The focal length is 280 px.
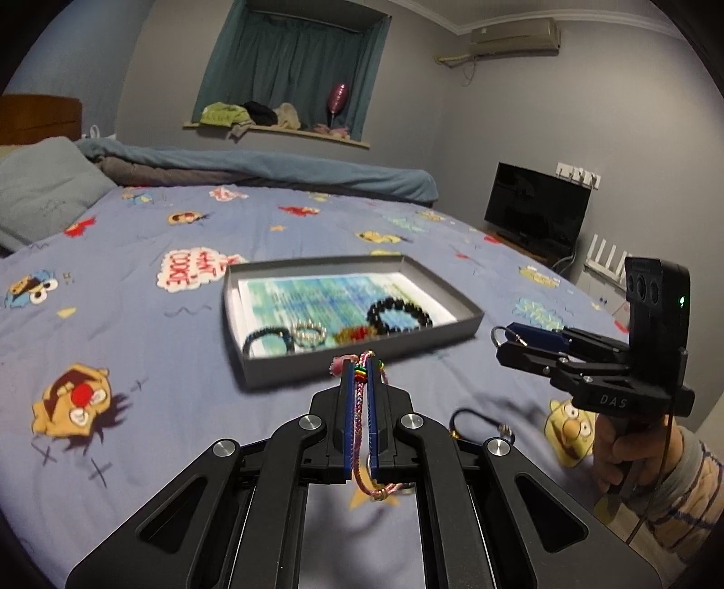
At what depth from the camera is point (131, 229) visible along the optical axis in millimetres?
442

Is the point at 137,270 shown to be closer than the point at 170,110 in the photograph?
Yes

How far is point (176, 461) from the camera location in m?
0.13

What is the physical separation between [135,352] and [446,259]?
0.62 m

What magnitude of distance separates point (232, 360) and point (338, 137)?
2451 millimetres

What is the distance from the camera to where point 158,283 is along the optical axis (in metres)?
0.31

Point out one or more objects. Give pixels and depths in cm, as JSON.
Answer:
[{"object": "grey tray", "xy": [457, 333], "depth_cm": 32.2}]

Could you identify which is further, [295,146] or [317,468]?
[295,146]

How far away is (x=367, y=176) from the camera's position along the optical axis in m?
1.23

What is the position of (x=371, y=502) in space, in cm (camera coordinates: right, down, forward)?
(0.6, 13.4, 14.9)

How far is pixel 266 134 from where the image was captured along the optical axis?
1881 mm

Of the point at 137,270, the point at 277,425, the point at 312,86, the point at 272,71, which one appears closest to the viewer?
the point at 277,425

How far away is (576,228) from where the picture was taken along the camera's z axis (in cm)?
115.5

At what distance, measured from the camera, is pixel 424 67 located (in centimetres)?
194.7

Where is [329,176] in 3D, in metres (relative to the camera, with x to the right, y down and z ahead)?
(-0.149, -0.552, 1.168)

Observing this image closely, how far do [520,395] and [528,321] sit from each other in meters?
0.21

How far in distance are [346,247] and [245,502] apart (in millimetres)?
542

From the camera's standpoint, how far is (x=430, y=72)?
6.540 ft
